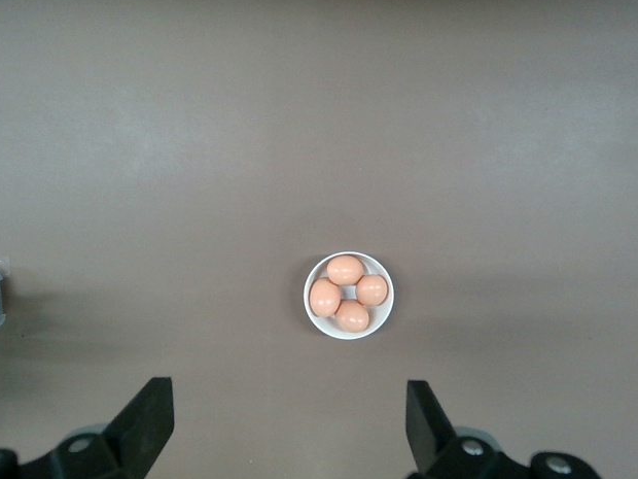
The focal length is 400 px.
For this image, determine the depth of the point at <207, 190>. Reply in plain English.
Answer:
The camera is 55.6 centimeters from the point at <207, 190>.
Depth of the point at <327, 328> from the viewer? Reply in plain English.
Answer:
The point at <327, 328> sits about 55.4 centimeters away.
dist the point at <163, 254> to the point at <115, 38>? Reply in plain English.
Answer:
Straight line: 29.6 centimeters.
The point at <474, 206> — depth? Reply in plain English.
Answer:
56.0 centimeters from the camera.
What's the z-distance of the point at <163, 254> from the camera? Reply in plain English.
Answer:
Looks like 56.9 centimeters.
